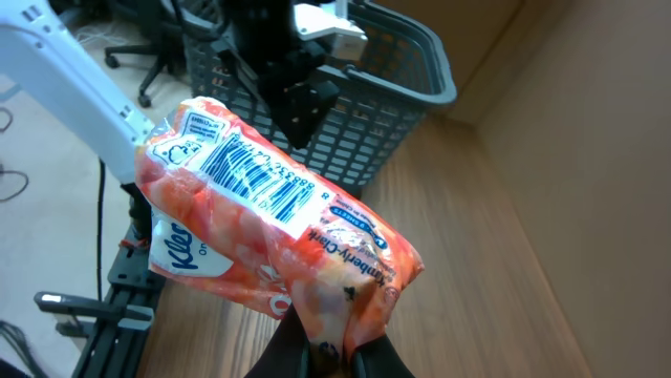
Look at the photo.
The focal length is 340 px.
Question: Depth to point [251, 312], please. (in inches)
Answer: 19.3

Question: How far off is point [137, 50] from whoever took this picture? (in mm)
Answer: 1940

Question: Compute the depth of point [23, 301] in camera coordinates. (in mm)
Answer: 1038

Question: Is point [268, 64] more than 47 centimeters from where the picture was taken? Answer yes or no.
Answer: no

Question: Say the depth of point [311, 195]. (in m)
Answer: 0.083

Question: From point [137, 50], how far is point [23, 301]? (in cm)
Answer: 146.1

